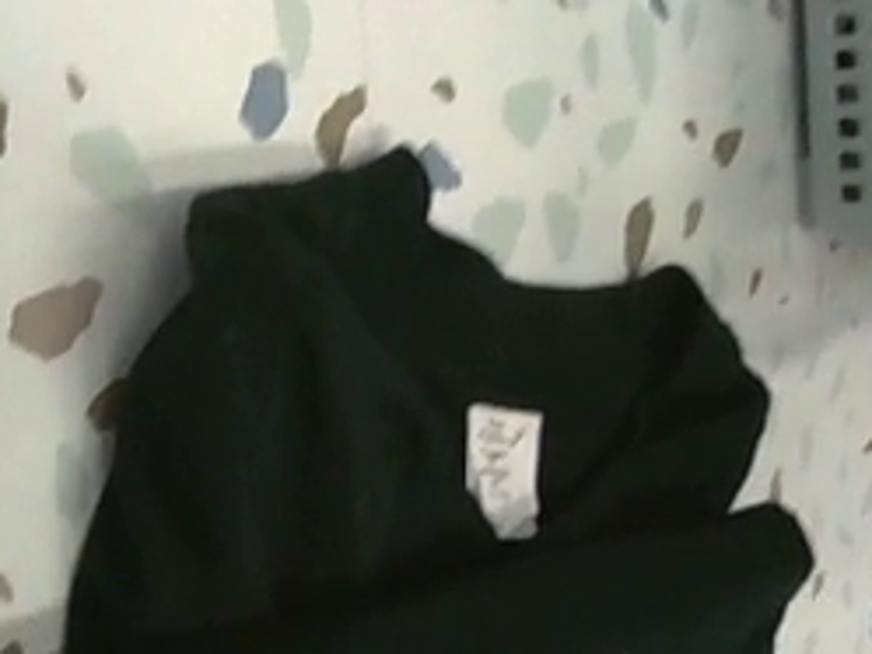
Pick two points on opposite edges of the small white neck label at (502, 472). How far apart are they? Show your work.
Real size ≈ 3.0 cm
Endpoints: (500, 533), (505, 410)
Apparent size = √((505 - 500)² + (533 - 410)²) = 123 px
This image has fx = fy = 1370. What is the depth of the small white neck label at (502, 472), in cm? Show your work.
Distance from the camera = focal length × real size / apparent size = 1370 × 3.0 / 123 = 33.4 cm
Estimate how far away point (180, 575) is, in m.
0.25
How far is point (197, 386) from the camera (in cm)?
23.7
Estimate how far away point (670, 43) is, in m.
0.38
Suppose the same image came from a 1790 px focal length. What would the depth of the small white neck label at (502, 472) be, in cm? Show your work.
Distance from the camera = focal length × real size / apparent size = 1790 × 3.0 / 123 = 43.7 cm
